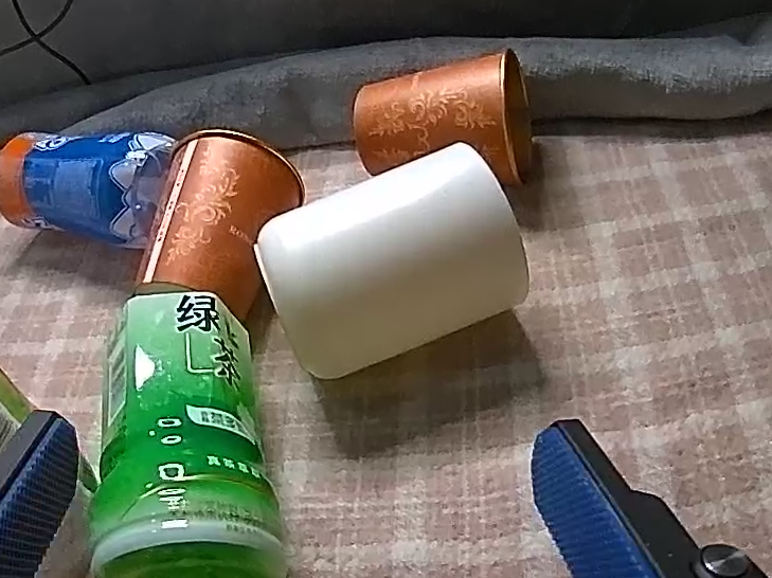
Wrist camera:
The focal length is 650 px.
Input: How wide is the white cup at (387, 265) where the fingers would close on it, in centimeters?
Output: 6.7
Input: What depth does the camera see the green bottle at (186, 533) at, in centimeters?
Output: 17.3
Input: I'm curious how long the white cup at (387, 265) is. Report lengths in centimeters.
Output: 9.5
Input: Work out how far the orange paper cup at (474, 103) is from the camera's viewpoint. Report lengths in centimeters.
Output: 29.9
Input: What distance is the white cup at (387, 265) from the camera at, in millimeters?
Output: 237
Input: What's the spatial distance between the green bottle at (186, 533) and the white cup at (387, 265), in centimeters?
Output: 11.8
